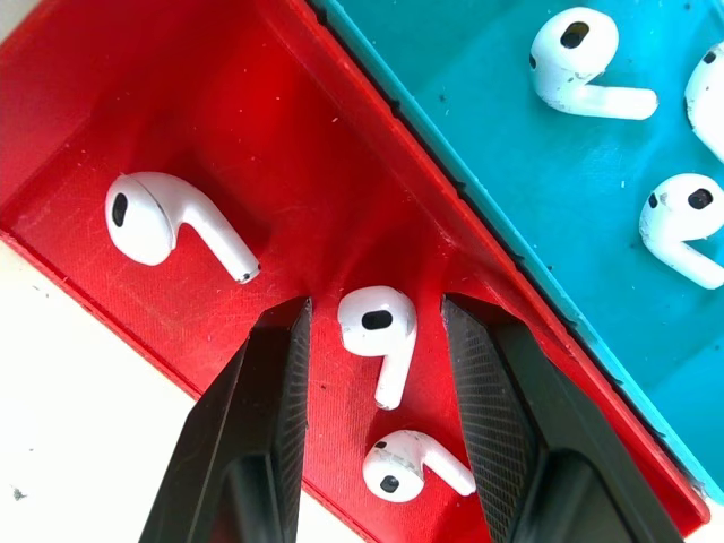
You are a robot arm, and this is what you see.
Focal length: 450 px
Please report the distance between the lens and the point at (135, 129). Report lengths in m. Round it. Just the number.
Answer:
0.10
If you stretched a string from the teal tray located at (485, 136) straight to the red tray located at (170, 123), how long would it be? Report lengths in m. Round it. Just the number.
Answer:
0.07
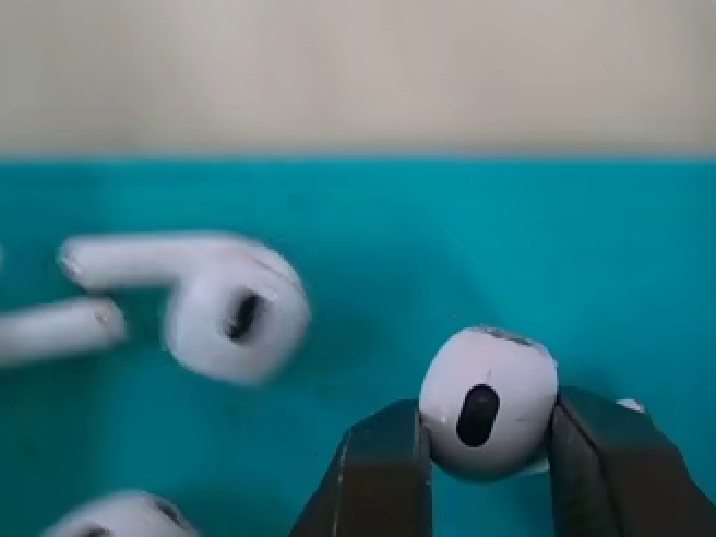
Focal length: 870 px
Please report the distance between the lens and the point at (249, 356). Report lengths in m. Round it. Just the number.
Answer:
0.11
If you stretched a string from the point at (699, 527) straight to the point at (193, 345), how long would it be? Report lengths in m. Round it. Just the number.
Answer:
0.07
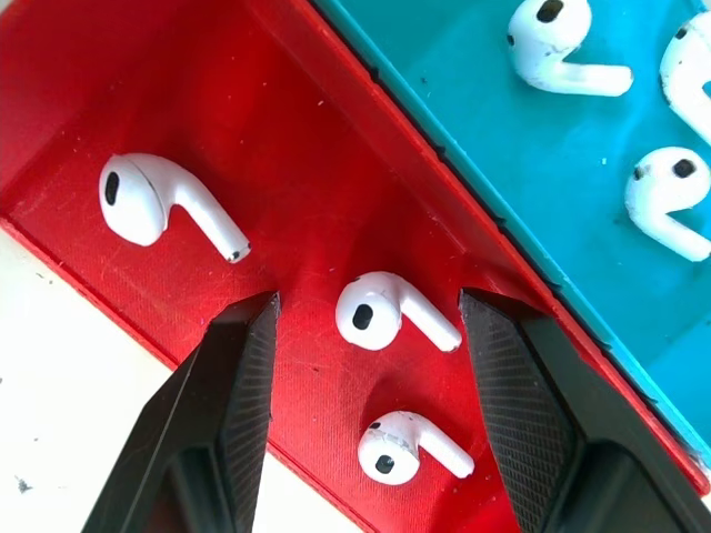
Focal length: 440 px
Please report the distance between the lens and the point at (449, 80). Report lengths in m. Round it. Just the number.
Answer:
0.11
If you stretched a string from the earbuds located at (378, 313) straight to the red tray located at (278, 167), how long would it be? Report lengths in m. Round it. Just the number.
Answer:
0.04
